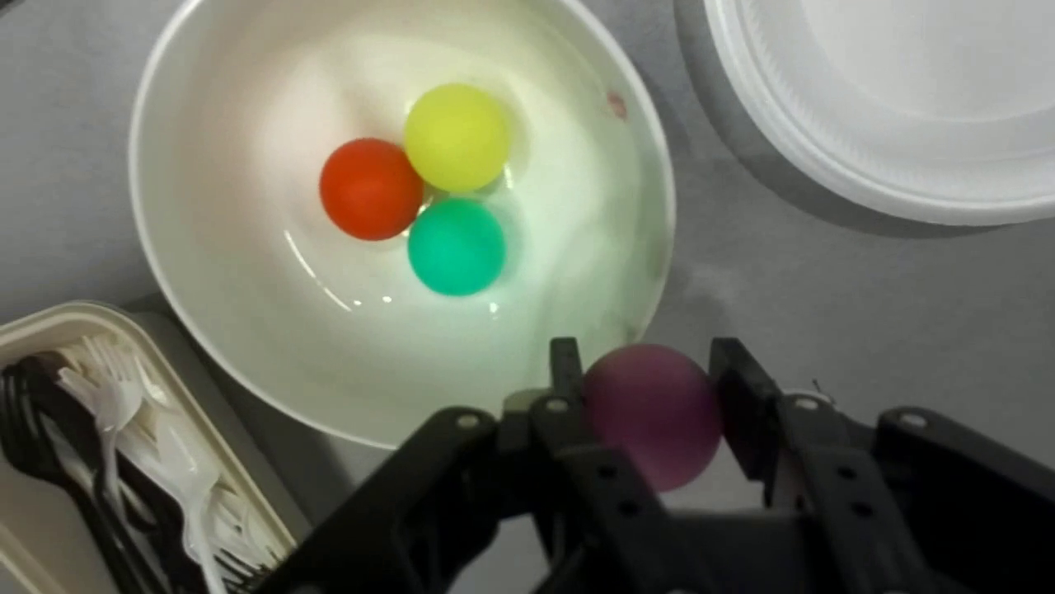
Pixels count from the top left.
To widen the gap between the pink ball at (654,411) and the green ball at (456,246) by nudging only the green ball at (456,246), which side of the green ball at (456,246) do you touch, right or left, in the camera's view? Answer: right
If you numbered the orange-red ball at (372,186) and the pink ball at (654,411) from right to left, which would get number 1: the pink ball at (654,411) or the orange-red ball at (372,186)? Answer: the pink ball
